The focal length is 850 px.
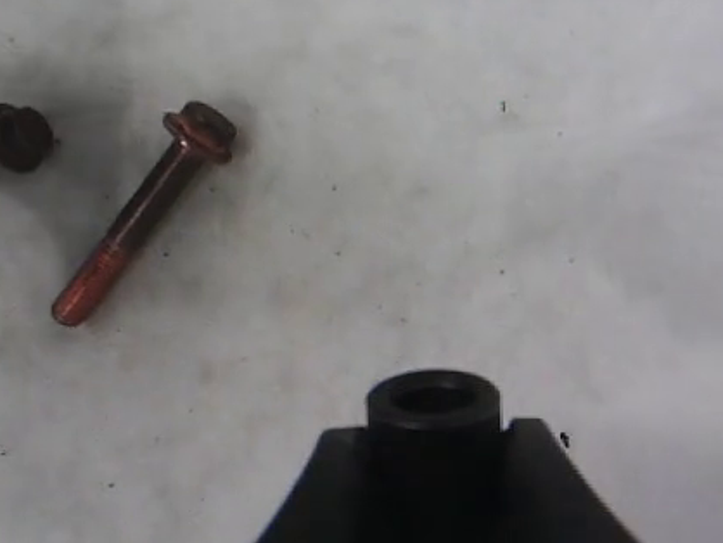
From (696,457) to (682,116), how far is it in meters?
0.077

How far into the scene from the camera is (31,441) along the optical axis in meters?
0.236

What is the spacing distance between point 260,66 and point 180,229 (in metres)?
0.047

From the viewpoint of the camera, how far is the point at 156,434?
8.89 inches

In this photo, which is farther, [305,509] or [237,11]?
[237,11]

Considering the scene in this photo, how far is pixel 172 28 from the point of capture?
0.719 ft

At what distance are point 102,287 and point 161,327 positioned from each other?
0.020m

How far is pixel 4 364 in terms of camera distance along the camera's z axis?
23.7 cm

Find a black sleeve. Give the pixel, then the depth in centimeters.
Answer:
[433,516], 10.2 centimeters

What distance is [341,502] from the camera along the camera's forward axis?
0.096m

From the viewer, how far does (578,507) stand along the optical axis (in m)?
0.094

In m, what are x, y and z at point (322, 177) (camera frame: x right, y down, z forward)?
(-0.010, -0.023, 0.210)

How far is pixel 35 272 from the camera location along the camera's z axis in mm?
236

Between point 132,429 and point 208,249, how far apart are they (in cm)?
5.1

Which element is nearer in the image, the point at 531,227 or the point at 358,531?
the point at 358,531

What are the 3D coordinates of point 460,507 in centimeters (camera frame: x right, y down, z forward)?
(1.2, 2.8, 10.2)

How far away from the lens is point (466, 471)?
0.101 metres
